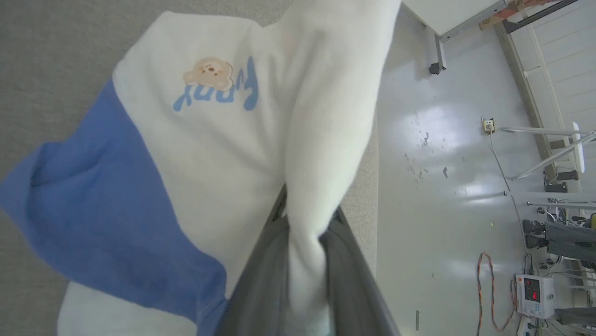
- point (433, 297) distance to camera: 0.969 meters
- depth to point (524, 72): 2.134 meters
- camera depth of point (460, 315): 1.068 meters
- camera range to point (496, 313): 1.266 meters
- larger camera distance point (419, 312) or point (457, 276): point (457, 276)
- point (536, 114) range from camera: 2.199 meters
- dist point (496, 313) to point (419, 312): 0.786 meters
